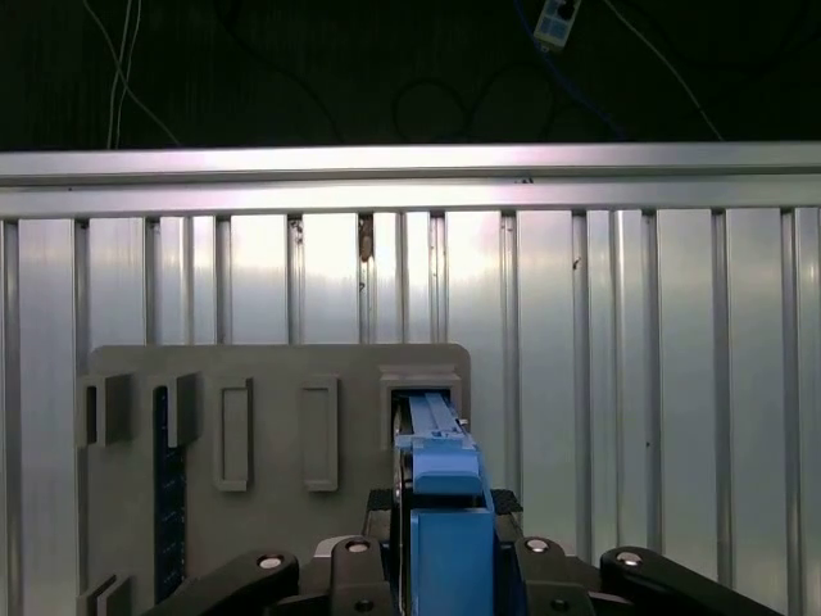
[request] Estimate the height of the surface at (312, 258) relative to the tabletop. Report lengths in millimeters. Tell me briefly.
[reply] Its height is 0 mm.
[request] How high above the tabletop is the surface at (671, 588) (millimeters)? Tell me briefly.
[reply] Its height is 184 mm.
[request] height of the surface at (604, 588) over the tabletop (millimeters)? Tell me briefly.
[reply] Its height is 173 mm.
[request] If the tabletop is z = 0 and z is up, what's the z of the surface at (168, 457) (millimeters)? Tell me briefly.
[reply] It's 26 mm up.
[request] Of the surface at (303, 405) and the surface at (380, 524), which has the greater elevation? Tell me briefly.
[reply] The surface at (380, 524) is higher.
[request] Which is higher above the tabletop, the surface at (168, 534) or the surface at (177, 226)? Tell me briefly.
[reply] It's the surface at (168, 534).
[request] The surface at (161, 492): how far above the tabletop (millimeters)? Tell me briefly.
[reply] Its height is 30 mm.
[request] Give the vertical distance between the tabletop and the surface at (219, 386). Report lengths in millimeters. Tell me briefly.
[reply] Its height is 19 mm.
